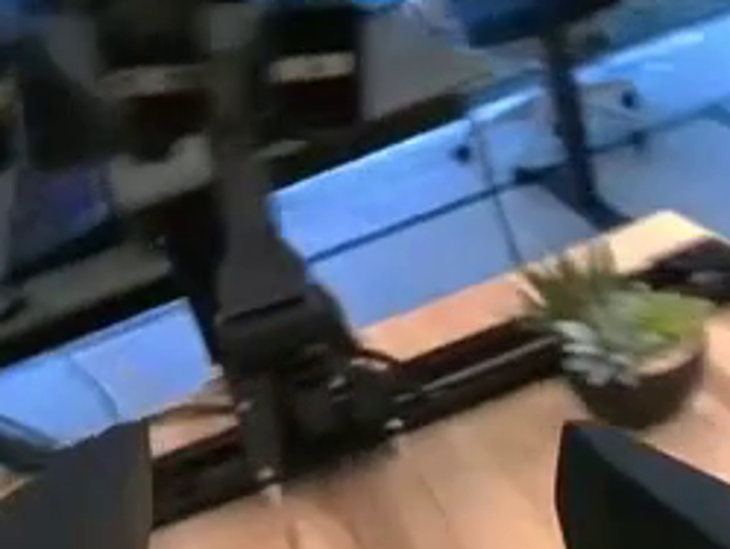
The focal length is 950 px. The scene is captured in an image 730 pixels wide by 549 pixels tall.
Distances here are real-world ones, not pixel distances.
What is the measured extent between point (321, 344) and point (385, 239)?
102.92 inches

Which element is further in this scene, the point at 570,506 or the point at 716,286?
the point at 716,286

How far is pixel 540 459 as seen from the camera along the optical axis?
698 millimetres

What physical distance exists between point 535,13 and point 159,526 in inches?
107.18

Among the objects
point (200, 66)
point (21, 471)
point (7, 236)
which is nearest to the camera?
point (200, 66)

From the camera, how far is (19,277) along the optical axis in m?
1.123

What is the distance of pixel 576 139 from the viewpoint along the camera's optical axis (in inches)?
124.11

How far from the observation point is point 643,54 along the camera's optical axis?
4.356 metres

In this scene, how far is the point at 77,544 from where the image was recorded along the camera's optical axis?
7.4cm

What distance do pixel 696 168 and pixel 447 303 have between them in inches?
101.60

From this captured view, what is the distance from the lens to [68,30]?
14.69 inches

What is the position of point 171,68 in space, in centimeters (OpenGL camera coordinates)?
(-7.5, 7.9, -36.5)

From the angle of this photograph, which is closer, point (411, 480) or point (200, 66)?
point (200, 66)

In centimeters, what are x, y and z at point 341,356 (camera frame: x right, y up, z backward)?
(-2.0, -6.6, -76.2)

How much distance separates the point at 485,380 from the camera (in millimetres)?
788

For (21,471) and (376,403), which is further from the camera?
(376,403)

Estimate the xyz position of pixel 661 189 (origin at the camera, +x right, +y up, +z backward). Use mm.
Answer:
(957, 275, -3218)

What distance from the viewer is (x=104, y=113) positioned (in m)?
0.371

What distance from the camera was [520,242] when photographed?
304.6cm

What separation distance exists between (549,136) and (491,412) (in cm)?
291.7

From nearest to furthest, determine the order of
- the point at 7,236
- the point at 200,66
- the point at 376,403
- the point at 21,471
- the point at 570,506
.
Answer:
the point at 570,506 < the point at 200,66 < the point at 21,471 < the point at 376,403 < the point at 7,236

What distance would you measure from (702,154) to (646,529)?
137.96 inches

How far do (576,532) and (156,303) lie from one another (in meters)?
1.009
